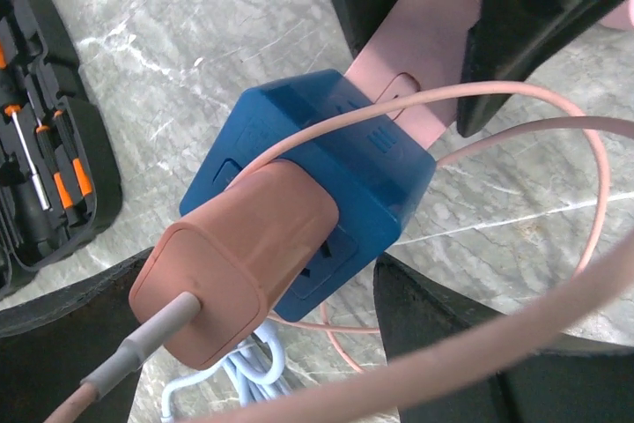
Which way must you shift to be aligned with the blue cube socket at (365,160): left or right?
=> Right.
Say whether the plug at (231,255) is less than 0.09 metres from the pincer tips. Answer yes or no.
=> Yes.
